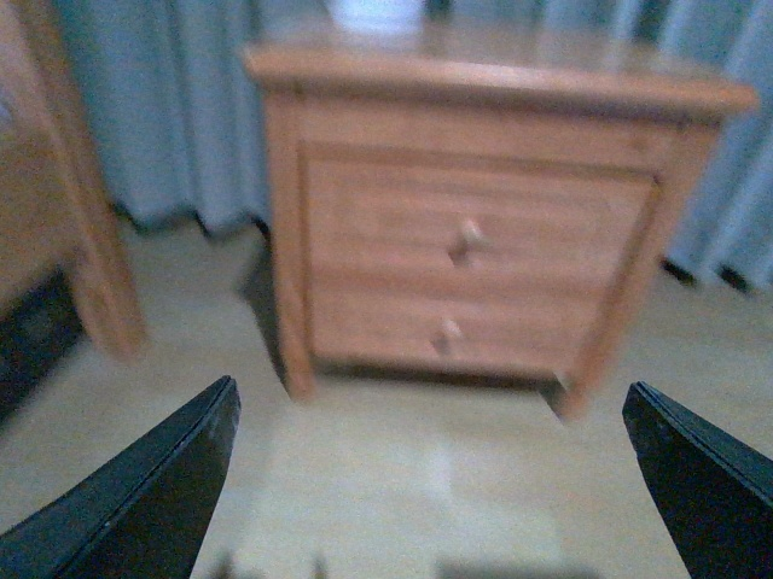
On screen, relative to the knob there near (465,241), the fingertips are lower.
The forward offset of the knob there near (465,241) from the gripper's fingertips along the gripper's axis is 41.5 cm.
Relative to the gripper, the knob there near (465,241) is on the right.
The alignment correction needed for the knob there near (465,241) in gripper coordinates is 8.0 cm right and 14.5 cm down.
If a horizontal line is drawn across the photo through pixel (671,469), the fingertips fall above it.
